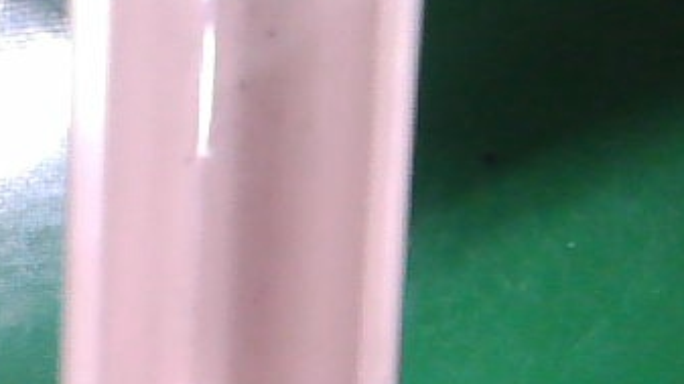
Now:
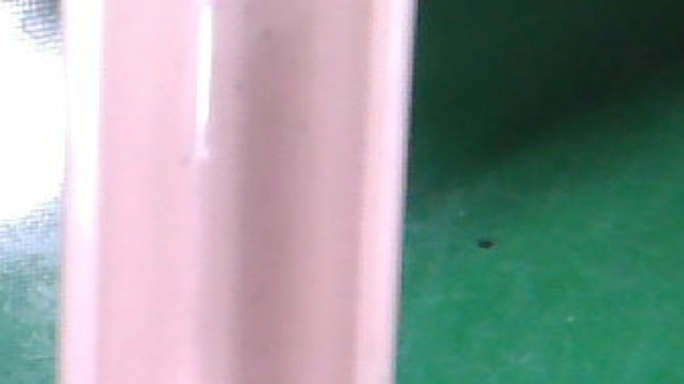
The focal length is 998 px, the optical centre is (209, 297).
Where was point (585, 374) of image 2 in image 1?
[580, 310]
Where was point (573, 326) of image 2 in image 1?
[571, 258]
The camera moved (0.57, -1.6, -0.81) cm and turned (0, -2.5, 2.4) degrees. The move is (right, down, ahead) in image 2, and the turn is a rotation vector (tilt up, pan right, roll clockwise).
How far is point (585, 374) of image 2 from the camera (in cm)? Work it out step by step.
Same point in image 1: (580, 310)
Lens distortion: small
Without the rotation = (580, 310) rotated by (0, 2.5, -2.4) degrees = (631, 293)
Shift in y = 293 − 374 = -81 px
Pixels from centre = 293 − 297 = -4 px
Depth = (focal length × move down − pixels from centre × move ahead) / shift = (998 × (-1.6) − (-4) × (-0.81)) / (-81) = (-1596.8 − 3.24) / (-81) = -1600.04 / (-81) = 19.8 cm
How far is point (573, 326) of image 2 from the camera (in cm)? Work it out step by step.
Same point in image 1: (571, 258)
Lens distortion: small
Without the rotation = (571, 258) rotated by (0, 2.5, -2.4) degrees = (619, 241)
Shift in y = 241 − 326 = -85 px
Pixels from centre = 241 − 297 = -56 px
Depth = (focal length × move down − pixels from centre × move ahead) / shift = (998 × (-1.6) − (-56) × (-0.81)) / (-85) = (-1596.8 − 45.36) / (-85) = -1642.16 / (-85) = 19.3 cm
